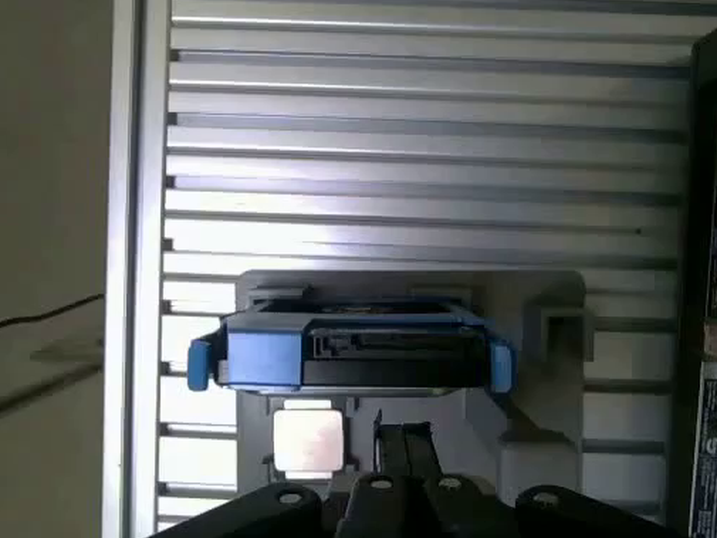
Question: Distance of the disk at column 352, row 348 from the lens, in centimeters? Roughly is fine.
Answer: About 20 cm.

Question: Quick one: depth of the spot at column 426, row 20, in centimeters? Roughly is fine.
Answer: The camera is 35 cm from the spot at column 426, row 20.

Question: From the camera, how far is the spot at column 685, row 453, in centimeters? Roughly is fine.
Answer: Depth: 33 cm.

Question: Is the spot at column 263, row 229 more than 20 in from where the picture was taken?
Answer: no

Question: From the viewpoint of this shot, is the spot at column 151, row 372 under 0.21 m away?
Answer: no

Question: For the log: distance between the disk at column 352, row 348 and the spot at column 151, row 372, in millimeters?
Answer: approx 205 mm

